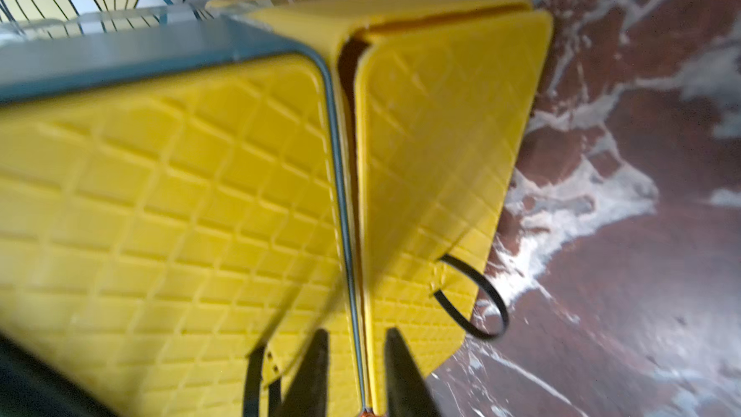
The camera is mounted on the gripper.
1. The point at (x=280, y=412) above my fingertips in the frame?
no
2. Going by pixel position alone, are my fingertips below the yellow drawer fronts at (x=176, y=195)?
yes
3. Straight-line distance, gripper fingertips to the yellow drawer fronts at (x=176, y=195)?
2.8 in
